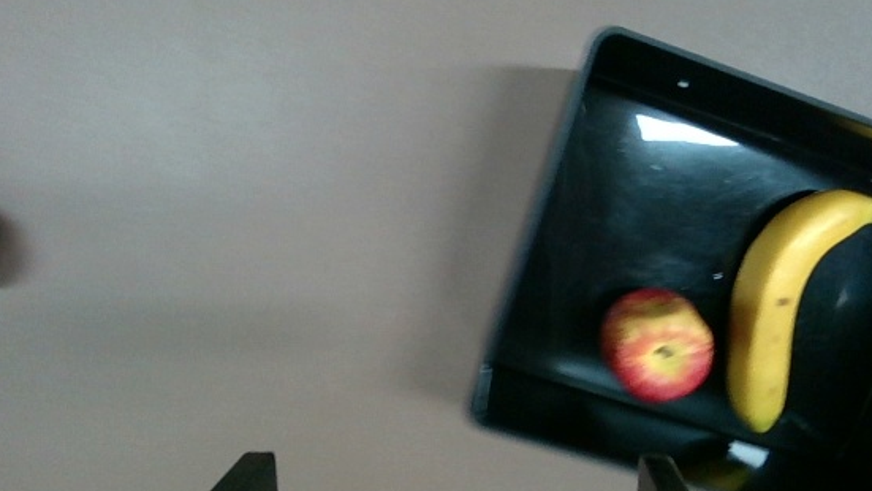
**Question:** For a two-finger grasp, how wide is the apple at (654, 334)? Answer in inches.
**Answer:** About 2.7 in

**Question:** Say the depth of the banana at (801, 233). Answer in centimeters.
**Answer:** About 41.3 cm

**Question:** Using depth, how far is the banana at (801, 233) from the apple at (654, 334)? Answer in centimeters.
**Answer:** About 12.4 cm

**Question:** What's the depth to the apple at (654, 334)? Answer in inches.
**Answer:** About 15.7 in

